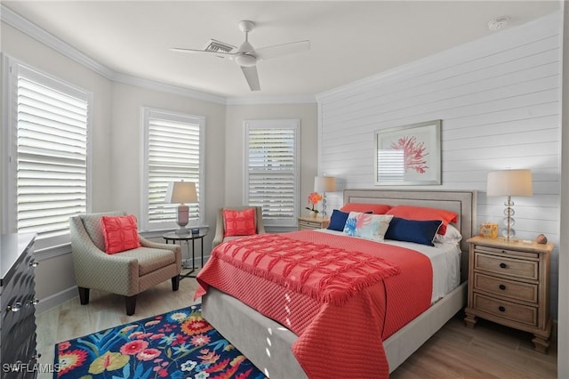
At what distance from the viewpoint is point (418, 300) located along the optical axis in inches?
85.1

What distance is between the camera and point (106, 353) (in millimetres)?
2244

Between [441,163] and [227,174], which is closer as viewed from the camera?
[441,163]

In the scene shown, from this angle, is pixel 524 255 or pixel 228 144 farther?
pixel 228 144

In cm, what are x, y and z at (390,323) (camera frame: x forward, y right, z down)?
(189, 70, 88)

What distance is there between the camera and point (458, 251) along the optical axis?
9.73 feet

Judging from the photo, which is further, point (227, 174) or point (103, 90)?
point (227, 174)

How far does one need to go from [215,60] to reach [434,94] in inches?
107

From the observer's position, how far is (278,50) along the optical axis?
2455 mm

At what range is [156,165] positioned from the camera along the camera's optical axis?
14.5 feet

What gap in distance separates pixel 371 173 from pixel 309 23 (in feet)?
7.29

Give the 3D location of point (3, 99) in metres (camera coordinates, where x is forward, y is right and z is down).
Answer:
(2.58, -2.54, -0.81)

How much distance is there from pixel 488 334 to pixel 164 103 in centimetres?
496

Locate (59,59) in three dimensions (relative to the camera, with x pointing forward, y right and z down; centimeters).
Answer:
(319, -251, -145)

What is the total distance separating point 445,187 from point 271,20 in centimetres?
265

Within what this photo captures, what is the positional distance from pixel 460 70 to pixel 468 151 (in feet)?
3.02

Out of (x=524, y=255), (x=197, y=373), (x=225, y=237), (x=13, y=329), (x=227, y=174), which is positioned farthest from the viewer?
(x=227, y=174)

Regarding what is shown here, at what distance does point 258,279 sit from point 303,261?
1.27 feet

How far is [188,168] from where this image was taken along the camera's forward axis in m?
4.73

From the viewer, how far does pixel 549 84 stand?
265 cm

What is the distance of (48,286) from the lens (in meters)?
3.06

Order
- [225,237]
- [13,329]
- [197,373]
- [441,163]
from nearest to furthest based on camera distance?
[13,329], [197,373], [441,163], [225,237]

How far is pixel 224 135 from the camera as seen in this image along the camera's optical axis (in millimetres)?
5156
